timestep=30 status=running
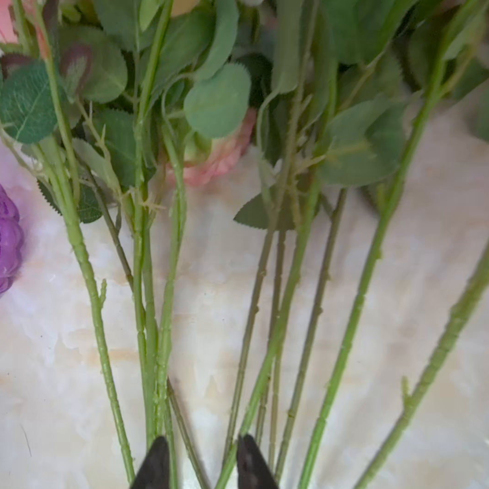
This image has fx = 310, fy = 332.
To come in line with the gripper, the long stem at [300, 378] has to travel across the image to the left.
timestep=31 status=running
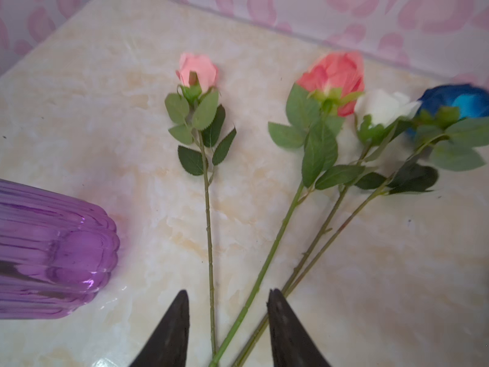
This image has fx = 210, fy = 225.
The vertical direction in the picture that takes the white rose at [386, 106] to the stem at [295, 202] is down.
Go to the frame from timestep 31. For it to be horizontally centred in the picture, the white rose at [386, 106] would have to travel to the left.
